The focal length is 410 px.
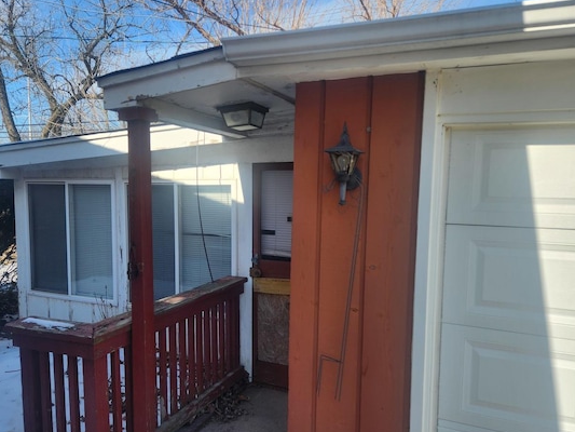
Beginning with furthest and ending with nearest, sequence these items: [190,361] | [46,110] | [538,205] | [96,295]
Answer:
[46,110]
[96,295]
[190,361]
[538,205]

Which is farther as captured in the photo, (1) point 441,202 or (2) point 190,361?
(2) point 190,361

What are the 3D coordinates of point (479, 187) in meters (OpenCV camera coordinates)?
(0.88, -0.13, 1.92)

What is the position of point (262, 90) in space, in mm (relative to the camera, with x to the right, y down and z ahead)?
(-139, -695, 2309)

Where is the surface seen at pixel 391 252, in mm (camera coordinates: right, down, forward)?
(494, 174, 1981)

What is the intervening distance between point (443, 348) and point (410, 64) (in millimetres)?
1311

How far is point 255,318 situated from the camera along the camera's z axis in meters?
3.77

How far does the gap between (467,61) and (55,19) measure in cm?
1389

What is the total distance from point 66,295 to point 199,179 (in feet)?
8.45

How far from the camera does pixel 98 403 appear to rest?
2.24 meters

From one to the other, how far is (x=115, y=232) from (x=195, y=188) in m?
1.30

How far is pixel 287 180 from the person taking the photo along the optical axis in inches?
145

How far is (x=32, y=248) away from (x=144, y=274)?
157 inches

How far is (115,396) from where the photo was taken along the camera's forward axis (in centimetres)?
238

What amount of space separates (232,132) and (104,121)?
36.0ft

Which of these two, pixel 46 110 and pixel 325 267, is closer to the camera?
pixel 325 267

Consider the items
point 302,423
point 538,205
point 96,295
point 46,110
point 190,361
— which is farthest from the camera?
point 46,110

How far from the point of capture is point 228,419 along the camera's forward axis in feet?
10.2

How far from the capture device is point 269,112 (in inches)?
122

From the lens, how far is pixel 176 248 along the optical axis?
432 cm

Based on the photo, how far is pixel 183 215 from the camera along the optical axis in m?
4.30

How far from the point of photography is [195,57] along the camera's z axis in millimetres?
2077

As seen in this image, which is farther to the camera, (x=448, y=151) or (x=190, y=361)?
(x=190, y=361)
